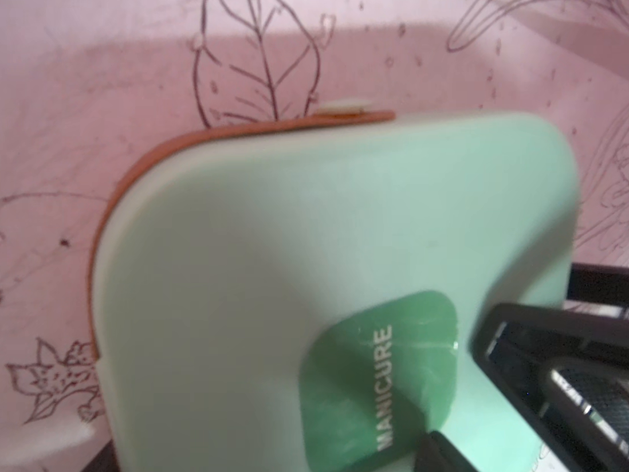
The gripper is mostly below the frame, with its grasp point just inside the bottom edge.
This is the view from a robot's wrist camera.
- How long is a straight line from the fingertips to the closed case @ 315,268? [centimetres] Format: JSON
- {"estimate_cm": 5.2}
